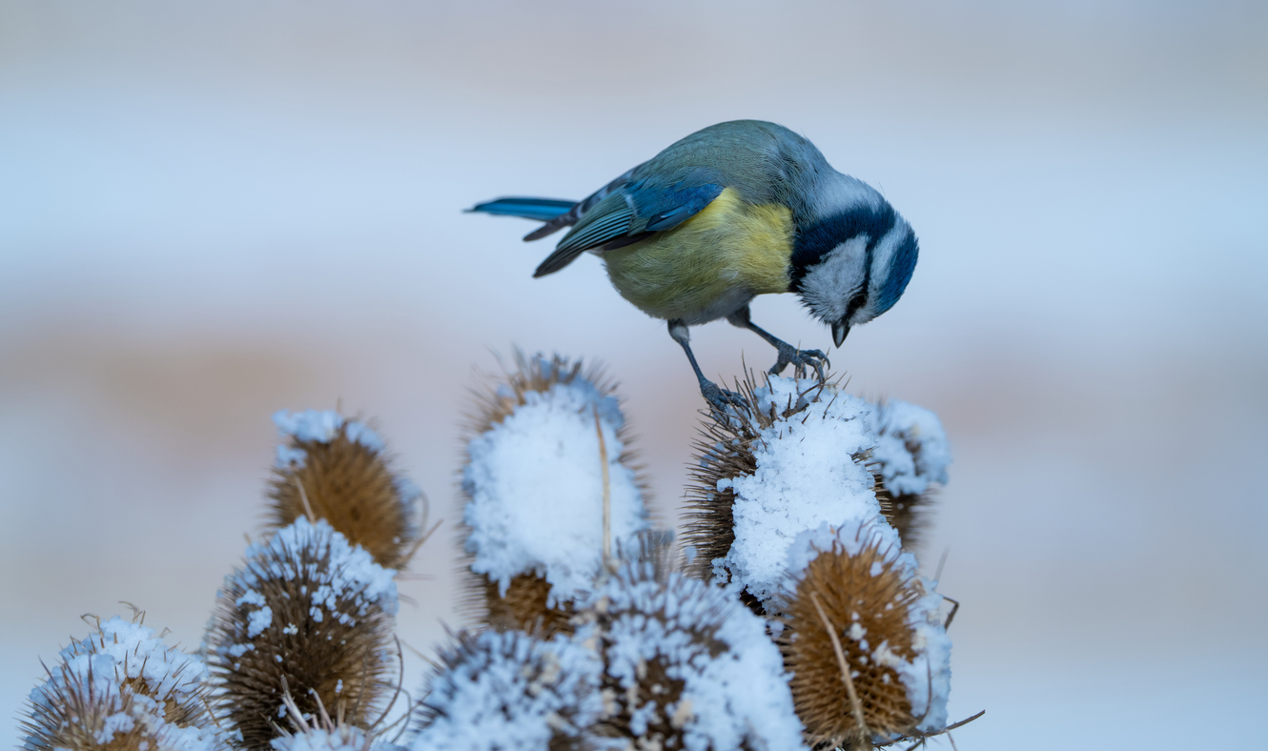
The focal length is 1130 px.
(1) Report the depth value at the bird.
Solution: The distance from the camera to the bird is 28.8 cm.
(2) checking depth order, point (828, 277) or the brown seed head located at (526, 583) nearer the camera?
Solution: Of the two, point (828, 277) and the brown seed head located at (526, 583), the one nearest the camera is the brown seed head located at (526, 583).
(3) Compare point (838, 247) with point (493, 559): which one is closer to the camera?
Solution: Point (838, 247) and point (493, 559) differ in depth, and the closer of them is point (493, 559).
